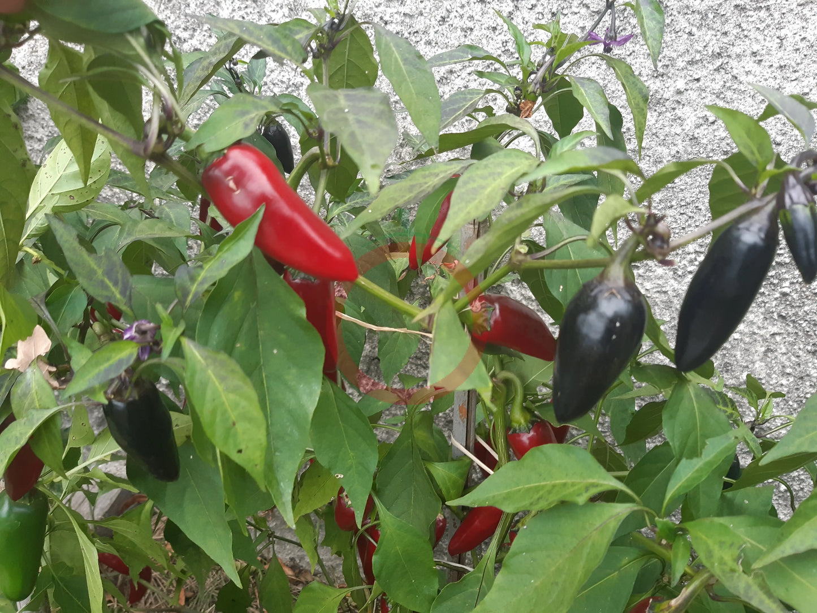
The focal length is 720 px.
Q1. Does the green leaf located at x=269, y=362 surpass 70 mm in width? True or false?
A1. False.

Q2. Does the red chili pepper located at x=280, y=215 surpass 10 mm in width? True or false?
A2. True.

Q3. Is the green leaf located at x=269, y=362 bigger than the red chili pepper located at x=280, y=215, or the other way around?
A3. green leaf

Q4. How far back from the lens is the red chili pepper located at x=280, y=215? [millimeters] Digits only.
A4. 271

